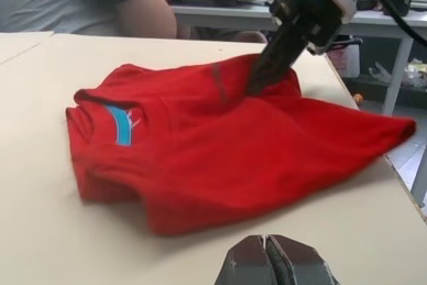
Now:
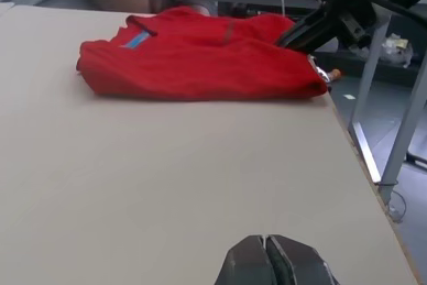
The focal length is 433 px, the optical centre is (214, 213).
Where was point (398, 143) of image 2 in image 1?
[424, 166]
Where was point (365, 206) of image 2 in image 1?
[397, 211]
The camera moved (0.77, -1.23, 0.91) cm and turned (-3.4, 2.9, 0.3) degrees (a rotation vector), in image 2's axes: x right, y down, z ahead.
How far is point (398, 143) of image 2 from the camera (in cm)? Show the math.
Same point in image 1: (424, 166)
Lens distortion: small
Without the rotation = (424, 166) rotated by (3.4, -2.9, -0.3) degrees = (399, 140)
Parallax in y = 140 - 143 = -3 px, too small to triangulate
Estimated depth ~ 120.4 cm
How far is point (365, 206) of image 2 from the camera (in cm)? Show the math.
Same point in image 1: (397, 211)
Lens distortion: small
Without the rotation = (397, 211) rotated by (3.4, -2.9, -0.3) degrees = (372, 185)
Parallax in y = 185 - 206 = -21 px
Pixels from centre = 185 - 213 = -28 px
Depth = (focal length * move down - pixels from centre * move ahead) / parallax = (433 * (-1.23) - (-28) * 0.91) / (-21) = (-532.59 - (-25.48)) / (-21) = -507.11 / (-21) = 24.1 cm
